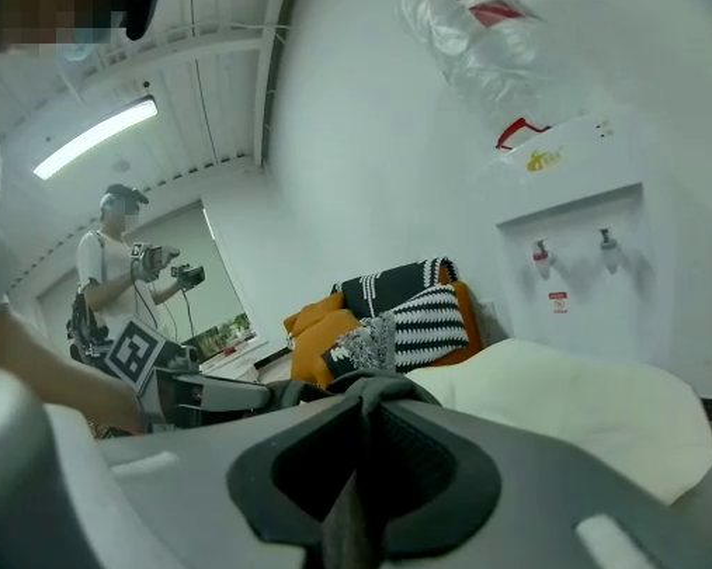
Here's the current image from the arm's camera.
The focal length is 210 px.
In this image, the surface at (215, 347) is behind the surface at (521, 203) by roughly 2.35 metres.
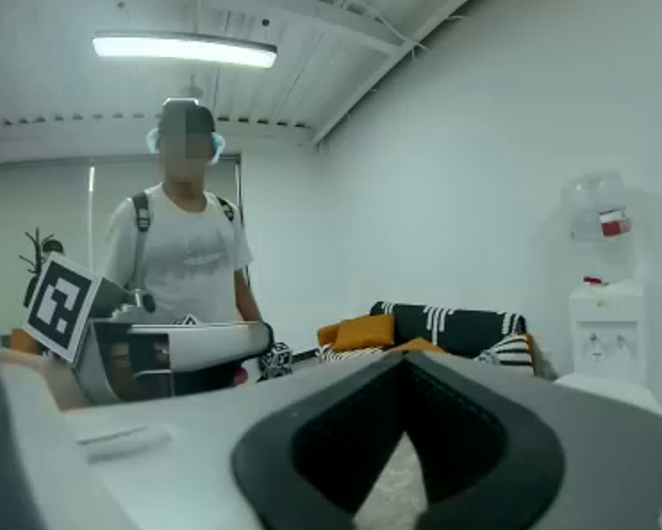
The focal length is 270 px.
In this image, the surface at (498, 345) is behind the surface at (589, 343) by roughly 0.44 metres.
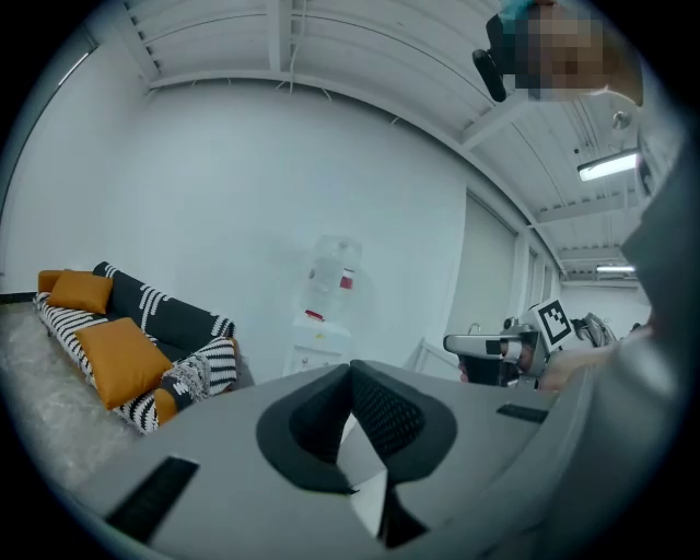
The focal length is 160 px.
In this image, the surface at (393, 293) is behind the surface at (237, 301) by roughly 0.24 metres.
